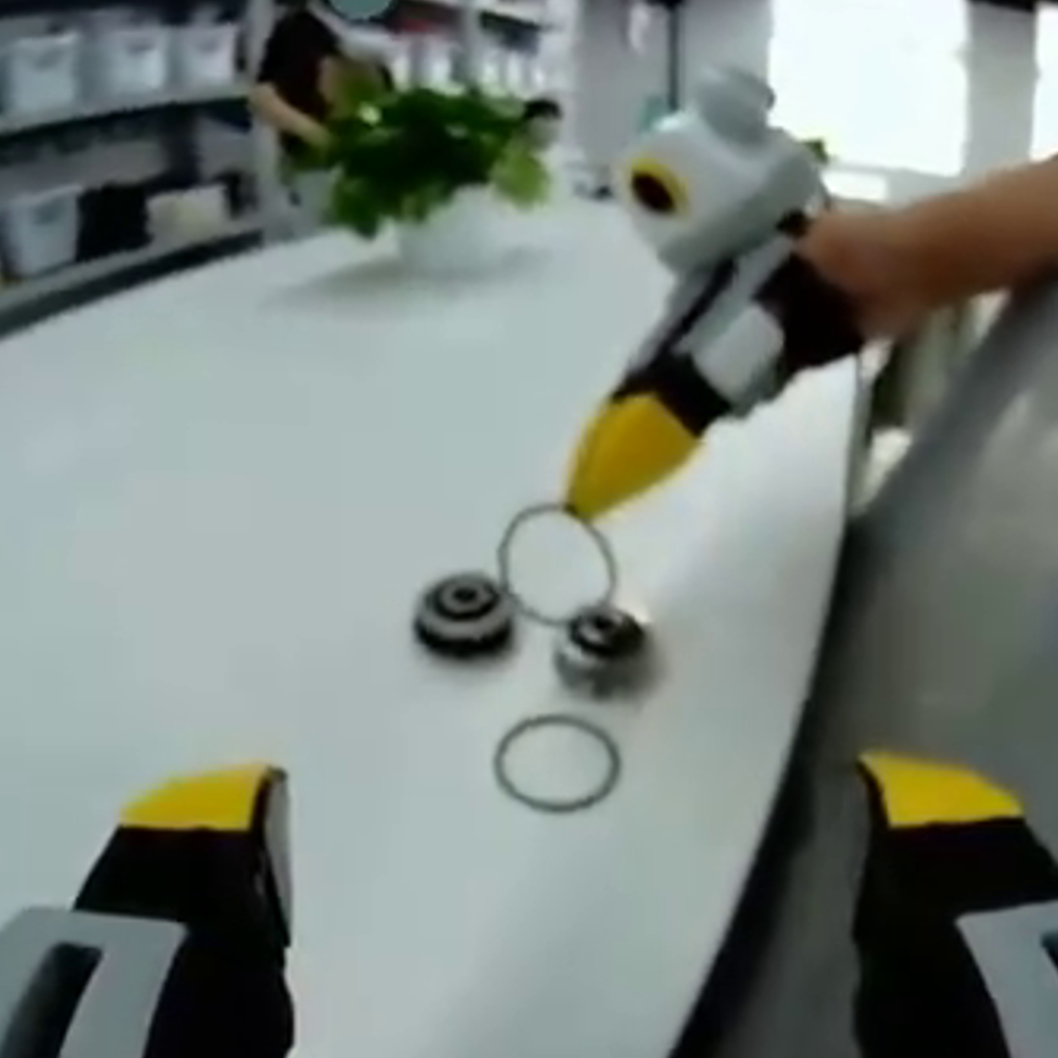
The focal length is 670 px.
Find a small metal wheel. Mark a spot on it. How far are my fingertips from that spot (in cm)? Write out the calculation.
Where the fingertips would meet: at (572, 777), depth ≈ 11.6 cm
Small metal wheel: at (462, 617), depth ≈ 27.5 cm
Forward = object depth − fingertip depth = 27.5 − 11.6 = 15.9 cm
Right of the fingertips ≈ -4.2 cm
Down from the fingertips ≈ 0.6 cm
Straight-line distance = √(forward² + right² + down²) = √(15.9² + (-4.2)² + 0.6²) = 16.5 cm
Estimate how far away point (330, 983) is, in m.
0.149
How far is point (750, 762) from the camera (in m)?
0.227
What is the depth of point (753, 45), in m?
4.366
